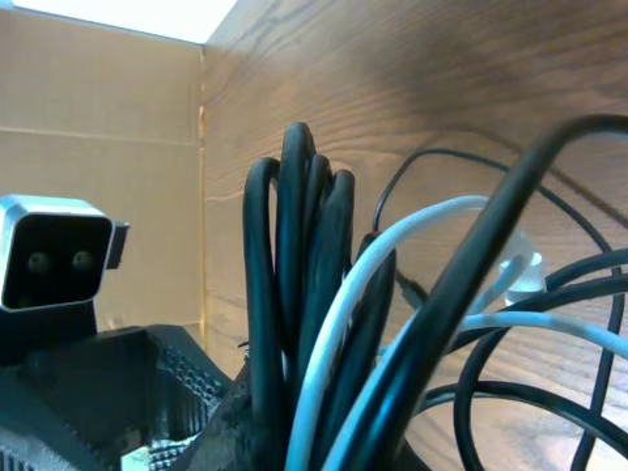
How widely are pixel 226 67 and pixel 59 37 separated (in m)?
0.321

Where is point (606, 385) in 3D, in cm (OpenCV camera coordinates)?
(17.3, 8.9, 26.1)

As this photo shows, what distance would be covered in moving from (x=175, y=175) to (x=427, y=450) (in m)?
0.707

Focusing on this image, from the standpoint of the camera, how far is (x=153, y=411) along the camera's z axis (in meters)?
0.198

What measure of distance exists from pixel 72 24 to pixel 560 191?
2.863ft

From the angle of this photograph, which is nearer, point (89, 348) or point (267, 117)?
point (89, 348)

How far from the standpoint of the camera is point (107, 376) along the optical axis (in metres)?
0.185

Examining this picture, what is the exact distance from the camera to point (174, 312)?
87.5cm

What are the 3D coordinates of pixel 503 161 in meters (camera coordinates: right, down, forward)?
(0.136, -0.053, 0.315)

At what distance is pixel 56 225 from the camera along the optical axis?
0.529ft

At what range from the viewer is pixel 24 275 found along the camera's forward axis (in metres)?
0.156

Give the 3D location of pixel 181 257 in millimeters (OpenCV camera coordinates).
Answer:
(-282, 46, 882)

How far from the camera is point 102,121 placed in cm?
80.0

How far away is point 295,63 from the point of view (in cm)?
56.6

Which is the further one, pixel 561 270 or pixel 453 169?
pixel 453 169

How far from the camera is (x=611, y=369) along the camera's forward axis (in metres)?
0.259

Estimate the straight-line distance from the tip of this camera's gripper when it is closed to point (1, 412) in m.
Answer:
0.097

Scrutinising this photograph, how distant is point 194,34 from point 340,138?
56.2 centimetres

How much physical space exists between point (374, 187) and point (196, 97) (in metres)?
0.618

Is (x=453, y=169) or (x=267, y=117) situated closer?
(x=453, y=169)

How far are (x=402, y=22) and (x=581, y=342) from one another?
0.304 meters

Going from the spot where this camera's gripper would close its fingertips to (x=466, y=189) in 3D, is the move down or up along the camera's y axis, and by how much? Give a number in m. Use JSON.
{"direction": "up", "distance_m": 0.071}

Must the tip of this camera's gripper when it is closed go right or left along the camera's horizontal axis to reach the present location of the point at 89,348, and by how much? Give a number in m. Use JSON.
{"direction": "left", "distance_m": 0.091}

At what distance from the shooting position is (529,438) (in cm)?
30.2

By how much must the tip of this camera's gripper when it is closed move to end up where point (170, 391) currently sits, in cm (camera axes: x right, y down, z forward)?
(-6.1, 3.9, 9.9)

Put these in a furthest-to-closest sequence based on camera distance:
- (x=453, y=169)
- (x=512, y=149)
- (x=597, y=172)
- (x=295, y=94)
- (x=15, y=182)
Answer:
(x=15, y=182) > (x=295, y=94) > (x=453, y=169) > (x=512, y=149) > (x=597, y=172)

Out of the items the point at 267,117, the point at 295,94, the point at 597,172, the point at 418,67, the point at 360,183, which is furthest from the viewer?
the point at 267,117
